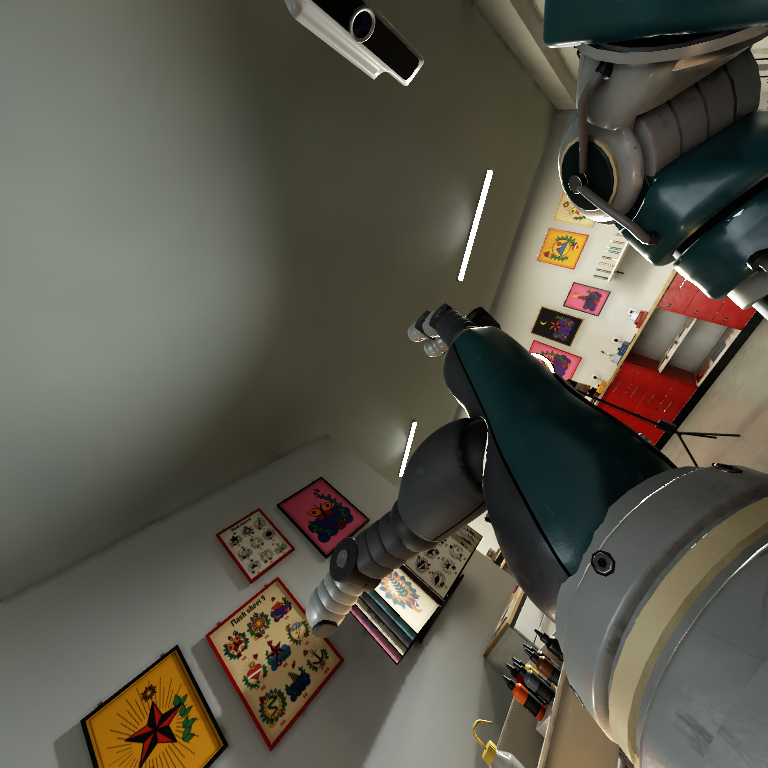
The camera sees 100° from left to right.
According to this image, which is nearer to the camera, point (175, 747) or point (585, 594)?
point (585, 594)

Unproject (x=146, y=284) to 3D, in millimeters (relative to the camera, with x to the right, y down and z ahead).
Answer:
(-1188, -498, 1599)

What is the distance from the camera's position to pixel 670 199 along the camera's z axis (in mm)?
224

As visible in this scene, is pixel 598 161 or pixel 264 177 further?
pixel 264 177

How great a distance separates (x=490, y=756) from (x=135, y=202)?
218.6 centimetres

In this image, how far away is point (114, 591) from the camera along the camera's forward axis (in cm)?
185.0

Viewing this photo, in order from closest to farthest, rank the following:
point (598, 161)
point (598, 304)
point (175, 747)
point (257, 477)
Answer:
point (598, 161)
point (175, 747)
point (257, 477)
point (598, 304)

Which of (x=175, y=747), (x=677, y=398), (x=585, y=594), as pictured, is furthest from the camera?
(x=677, y=398)

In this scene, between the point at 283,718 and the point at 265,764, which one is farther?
the point at 283,718

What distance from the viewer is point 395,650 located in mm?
1675

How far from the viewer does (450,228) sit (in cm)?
343.5

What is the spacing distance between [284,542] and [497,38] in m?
4.41

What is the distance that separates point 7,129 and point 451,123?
9.329ft

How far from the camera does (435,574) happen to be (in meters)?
2.16

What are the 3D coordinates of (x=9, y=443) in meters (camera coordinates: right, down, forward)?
(-1.718, 0.273, 1.467)

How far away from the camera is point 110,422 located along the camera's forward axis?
1.75m

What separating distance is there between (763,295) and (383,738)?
7.207 ft

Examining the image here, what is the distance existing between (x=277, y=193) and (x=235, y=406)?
1435 millimetres

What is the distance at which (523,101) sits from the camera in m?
3.44

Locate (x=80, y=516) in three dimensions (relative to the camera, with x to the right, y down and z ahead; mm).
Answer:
(-1749, 763, 1842)

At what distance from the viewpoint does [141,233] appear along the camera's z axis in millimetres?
1498

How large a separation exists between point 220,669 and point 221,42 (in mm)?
2989

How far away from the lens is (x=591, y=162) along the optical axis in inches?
9.97
